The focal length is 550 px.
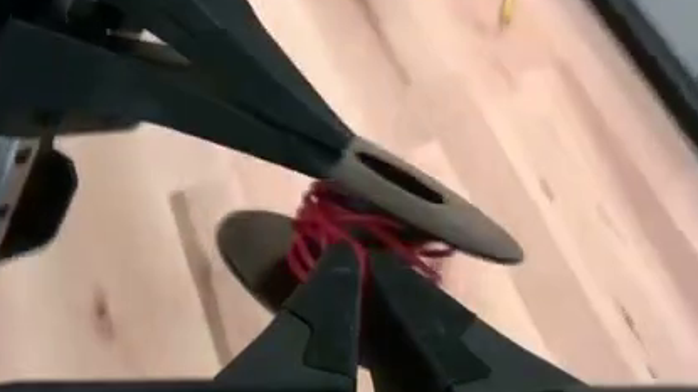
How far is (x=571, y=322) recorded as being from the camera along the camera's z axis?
0.334 m

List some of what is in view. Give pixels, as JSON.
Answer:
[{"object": "red cord", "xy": [318, 226]}]

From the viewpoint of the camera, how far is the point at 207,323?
29.2 cm

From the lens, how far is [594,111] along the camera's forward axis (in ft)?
1.325

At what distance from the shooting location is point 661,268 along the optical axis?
361 mm

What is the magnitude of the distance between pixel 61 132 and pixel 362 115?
0.245 meters

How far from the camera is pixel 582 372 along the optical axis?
323 mm

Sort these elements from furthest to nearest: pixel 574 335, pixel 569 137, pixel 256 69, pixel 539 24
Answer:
pixel 539 24
pixel 569 137
pixel 574 335
pixel 256 69

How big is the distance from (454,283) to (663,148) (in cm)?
19.7

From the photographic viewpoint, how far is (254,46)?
0.410ft

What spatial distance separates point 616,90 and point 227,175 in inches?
11.61

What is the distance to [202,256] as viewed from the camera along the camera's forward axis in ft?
1.001

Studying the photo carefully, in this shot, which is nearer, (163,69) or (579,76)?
(163,69)

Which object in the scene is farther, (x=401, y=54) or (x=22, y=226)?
(x=401, y=54)

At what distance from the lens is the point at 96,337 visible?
0.277 meters

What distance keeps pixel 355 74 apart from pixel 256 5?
0.293ft

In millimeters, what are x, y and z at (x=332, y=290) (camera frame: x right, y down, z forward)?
(-3, 14, 84)

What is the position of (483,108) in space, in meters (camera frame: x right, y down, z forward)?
(0.093, -0.061, 0.386)
